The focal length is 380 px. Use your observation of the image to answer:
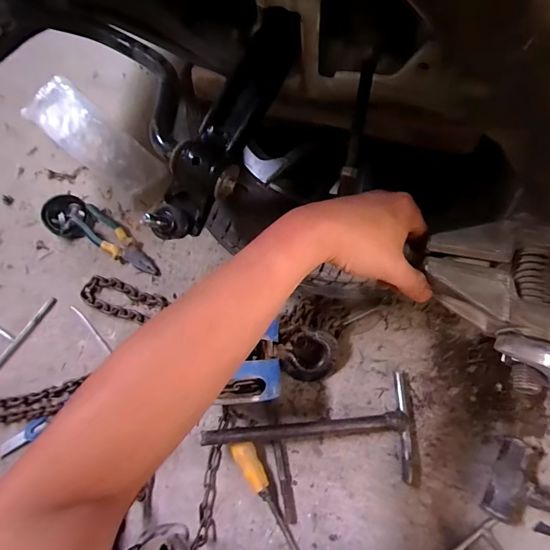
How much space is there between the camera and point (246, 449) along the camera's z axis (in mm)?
585

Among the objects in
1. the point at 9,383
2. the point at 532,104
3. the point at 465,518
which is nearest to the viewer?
the point at 532,104

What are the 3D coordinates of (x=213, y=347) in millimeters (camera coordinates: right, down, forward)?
(-38, 45, 245)

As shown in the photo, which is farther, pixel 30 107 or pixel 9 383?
pixel 30 107

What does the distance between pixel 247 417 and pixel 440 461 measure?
30.5cm

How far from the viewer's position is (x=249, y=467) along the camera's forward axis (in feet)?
1.896

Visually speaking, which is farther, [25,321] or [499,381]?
[25,321]

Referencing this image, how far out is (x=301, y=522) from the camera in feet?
1.893

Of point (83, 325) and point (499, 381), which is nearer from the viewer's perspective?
point (499, 381)

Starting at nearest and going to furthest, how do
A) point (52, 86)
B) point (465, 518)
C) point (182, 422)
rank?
point (182, 422) → point (465, 518) → point (52, 86)

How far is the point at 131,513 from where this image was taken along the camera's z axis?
0.599 m

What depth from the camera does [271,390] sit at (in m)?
0.534

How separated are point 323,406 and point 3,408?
52.0 centimetres

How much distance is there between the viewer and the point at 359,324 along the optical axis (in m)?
0.658

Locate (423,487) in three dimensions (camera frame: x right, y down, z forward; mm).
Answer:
(224, 318, 578)

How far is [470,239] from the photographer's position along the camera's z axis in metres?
0.311

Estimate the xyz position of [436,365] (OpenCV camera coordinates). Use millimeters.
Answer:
(269, 149, 628)

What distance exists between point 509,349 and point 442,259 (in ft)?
0.276

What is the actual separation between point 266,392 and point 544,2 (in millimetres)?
498

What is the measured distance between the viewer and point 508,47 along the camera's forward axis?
0.325 metres

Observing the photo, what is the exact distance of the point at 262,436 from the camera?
1.913ft

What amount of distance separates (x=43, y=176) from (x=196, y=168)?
54.6 cm

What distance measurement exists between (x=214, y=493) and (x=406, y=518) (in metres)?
0.286
